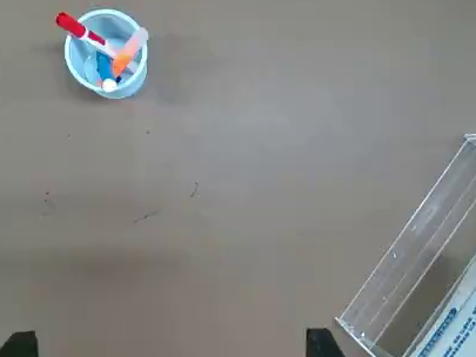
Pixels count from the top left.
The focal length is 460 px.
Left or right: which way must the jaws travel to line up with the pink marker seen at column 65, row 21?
Left

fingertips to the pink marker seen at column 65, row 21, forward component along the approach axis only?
33.7 cm

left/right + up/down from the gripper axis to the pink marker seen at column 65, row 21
Left: 13.4 cm, then up: 17.5 cm

